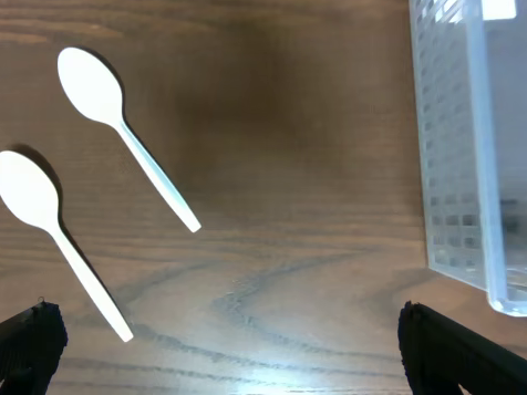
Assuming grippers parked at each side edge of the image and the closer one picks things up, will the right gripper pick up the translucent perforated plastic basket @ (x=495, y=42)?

yes

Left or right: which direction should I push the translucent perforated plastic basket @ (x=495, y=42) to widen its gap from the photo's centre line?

right

